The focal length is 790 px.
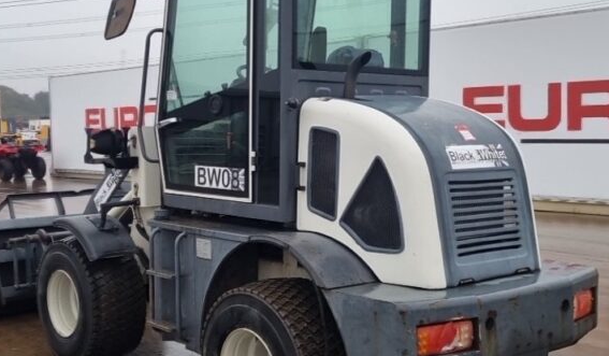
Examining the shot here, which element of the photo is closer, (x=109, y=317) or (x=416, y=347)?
(x=416, y=347)

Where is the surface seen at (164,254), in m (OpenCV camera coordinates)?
(-0.88, 0.48, 4.96)

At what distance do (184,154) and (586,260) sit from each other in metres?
6.49

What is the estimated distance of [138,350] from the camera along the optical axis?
6.01 m

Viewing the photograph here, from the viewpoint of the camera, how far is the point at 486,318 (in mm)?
3664

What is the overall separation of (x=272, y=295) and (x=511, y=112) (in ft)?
40.0

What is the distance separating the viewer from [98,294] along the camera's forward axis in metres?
5.19

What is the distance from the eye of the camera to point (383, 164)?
12.7 ft

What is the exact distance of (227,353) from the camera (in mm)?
4190

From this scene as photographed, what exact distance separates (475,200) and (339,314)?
37.0 inches

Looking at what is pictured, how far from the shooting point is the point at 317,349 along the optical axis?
377 cm

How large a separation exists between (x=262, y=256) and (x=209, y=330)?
0.59 metres

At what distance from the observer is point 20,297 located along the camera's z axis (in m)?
6.74

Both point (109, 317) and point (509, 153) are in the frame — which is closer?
point (509, 153)

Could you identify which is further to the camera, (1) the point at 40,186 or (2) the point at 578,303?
(1) the point at 40,186

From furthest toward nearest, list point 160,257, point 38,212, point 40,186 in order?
point 40,186
point 38,212
point 160,257

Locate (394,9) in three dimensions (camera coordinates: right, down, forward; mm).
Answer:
(545, -1020, 4817)

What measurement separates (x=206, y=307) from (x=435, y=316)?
1.58 m

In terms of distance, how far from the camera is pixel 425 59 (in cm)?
500

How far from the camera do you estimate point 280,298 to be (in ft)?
12.9

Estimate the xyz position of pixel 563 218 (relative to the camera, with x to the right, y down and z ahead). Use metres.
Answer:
(4.48, 0.71, 13.95)

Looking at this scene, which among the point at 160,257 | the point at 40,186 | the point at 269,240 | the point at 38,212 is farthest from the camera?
the point at 40,186

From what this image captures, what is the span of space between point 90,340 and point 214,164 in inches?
60.1
